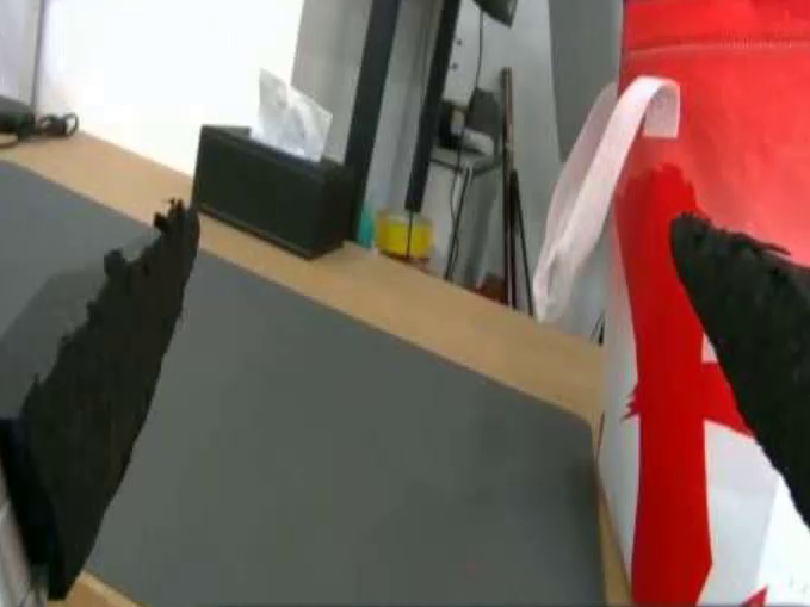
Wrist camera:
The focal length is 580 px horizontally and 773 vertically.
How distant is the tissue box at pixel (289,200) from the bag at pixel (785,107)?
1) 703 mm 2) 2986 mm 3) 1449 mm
1) 703 mm
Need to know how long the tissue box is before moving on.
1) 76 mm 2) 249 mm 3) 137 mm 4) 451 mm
2) 249 mm
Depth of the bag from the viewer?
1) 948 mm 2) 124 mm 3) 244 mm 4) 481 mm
3) 244 mm
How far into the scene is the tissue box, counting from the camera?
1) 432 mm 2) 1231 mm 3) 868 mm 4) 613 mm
3) 868 mm
